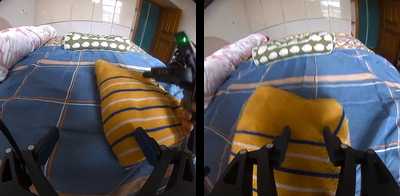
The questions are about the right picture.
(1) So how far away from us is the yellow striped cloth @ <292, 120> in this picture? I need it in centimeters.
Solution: 13.8 centimeters.
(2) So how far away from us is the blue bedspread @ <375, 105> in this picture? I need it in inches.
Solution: 6.8 inches.
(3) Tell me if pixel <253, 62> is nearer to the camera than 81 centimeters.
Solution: Yes.
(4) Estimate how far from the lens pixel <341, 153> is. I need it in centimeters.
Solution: 6.5 centimeters.
